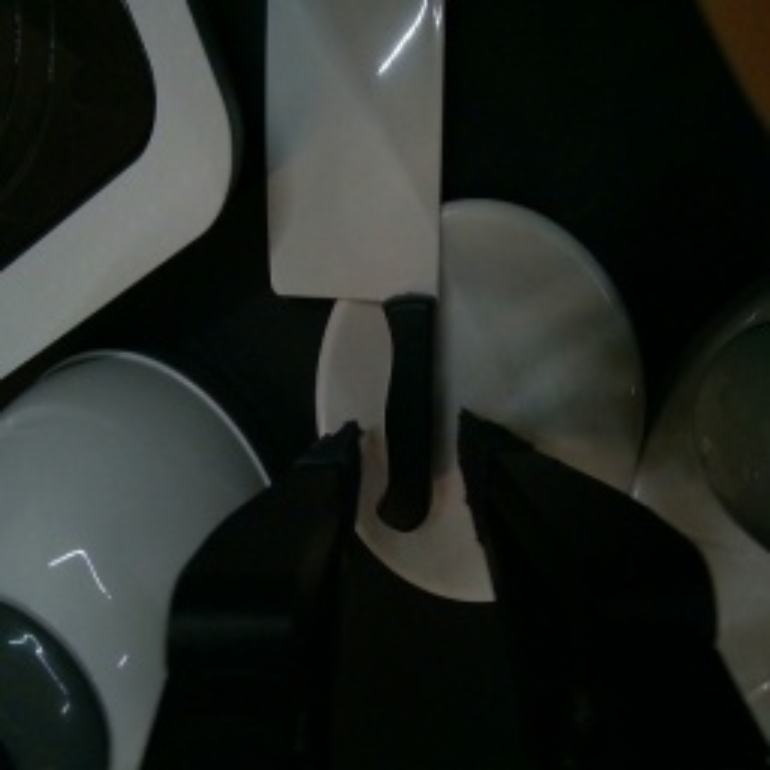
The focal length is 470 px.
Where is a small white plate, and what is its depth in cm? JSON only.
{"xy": [557, 332], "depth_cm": 14.3}
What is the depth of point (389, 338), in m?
0.15
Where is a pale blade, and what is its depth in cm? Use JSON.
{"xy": [350, 151], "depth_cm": 14.4}
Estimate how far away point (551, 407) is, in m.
0.15
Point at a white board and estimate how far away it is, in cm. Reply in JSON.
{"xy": [194, 157], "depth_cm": 12.2}
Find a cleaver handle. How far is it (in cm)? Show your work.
Position in the image: (413, 377)
Edge pixels: (386, 412), (431, 414)
Size in pixels = √((431 − 386)² + (414 − 412)²) = 45 px
Real size ≈ 1.4 cm
Distance from the camera = focal length × real size ÷ size in pixels = 470 × 1.4 ÷ 45 = 14.6 cm
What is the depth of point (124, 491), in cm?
13.4
